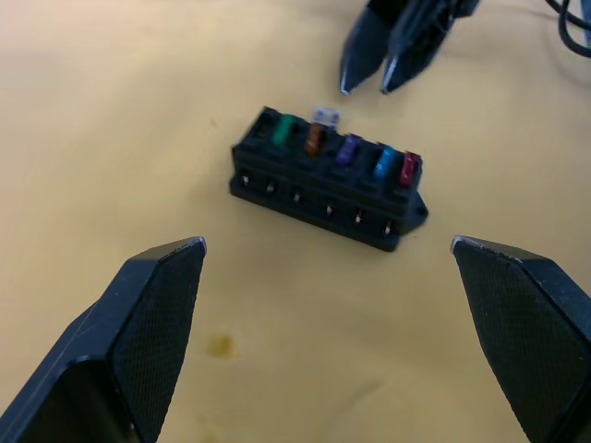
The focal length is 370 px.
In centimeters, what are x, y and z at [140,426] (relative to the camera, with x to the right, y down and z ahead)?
(-2.7, 3.6, 6.4)

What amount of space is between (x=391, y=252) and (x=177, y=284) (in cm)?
12.5

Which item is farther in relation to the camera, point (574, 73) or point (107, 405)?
point (574, 73)

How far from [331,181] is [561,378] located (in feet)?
0.398

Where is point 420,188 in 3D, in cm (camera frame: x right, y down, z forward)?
(7.0, -2.0, 20.1)

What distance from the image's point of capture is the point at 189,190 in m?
0.193

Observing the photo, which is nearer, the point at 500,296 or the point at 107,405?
the point at 107,405

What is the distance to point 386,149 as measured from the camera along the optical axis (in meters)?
0.176

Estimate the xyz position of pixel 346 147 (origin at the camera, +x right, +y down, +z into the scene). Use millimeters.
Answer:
(25, -37, 175)

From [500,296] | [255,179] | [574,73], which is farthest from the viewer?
[574,73]

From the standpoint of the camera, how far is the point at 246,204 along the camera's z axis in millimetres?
192

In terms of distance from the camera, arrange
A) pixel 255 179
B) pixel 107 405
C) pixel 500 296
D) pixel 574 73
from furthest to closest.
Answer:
1. pixel 574 73
2. pixel 255 179
3. pixel 500 296
4. pixel 107 405

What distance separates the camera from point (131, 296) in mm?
65

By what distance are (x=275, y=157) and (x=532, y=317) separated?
0.129 meters

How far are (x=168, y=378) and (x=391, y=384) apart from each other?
86 millimetres

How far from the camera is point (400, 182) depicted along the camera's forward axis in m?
0.170

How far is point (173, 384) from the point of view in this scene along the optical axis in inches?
3.06

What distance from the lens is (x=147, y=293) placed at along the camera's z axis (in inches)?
2.62

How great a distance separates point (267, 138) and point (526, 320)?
139 millimetres

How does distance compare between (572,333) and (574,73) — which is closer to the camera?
(572,333)

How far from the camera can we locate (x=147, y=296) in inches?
2.62

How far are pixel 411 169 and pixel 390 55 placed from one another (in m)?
0.076

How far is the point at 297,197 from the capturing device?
0.183 m
